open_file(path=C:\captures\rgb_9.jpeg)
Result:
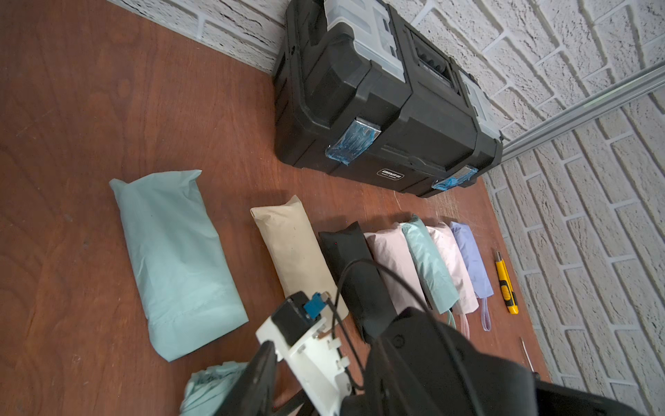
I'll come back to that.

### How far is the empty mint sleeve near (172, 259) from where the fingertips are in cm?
Roughly 20.7 centimeters.

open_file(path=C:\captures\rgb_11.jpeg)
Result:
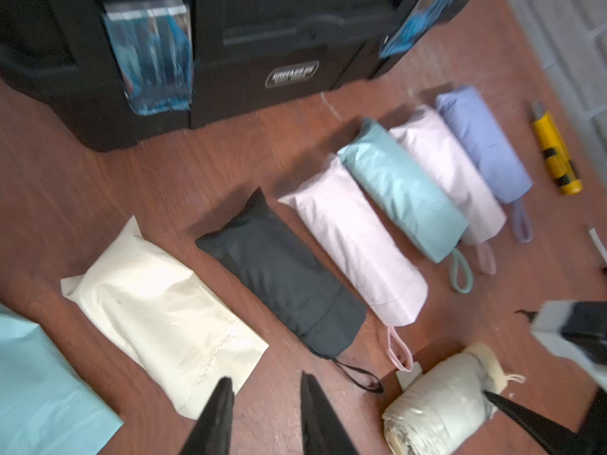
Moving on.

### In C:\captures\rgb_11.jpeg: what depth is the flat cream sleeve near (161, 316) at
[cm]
Roughly 22.2 centimeters.

